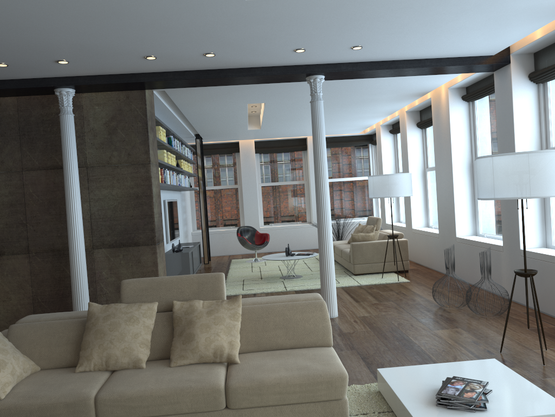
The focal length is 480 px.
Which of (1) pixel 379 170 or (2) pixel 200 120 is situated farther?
(1) pixel 379 170

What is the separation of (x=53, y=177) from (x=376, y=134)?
26.0ft

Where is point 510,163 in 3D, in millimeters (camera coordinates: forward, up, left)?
(3804, 358, -1842)

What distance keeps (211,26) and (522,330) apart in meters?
4.17

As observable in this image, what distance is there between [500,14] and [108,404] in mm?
4438

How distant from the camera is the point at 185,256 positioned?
8544 mm

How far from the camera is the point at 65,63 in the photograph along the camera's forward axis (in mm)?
4890

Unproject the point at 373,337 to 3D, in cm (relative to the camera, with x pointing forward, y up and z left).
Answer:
(490, -132, -97)

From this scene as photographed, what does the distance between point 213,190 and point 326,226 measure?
25.2ft

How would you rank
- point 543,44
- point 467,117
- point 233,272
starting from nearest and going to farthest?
point 543,44 < point 467,117 < point 233,272

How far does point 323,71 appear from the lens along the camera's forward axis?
5.58 meters

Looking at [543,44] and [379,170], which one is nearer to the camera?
[543,44]

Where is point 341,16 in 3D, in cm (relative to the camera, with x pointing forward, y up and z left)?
(409, 164, -55)

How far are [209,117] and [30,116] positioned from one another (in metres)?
3.40

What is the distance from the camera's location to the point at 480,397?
2.84 metres

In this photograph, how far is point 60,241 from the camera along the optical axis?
5.87 metres

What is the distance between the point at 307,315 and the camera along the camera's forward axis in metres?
3.58

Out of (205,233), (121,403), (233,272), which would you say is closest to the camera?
(121,403)

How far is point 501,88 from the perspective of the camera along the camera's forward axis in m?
5.95

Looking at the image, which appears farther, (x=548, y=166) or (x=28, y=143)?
(x=28, y=143)

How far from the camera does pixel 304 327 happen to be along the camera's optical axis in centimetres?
354

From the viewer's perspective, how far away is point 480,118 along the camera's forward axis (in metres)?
7.29

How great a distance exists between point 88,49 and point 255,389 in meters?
3.46
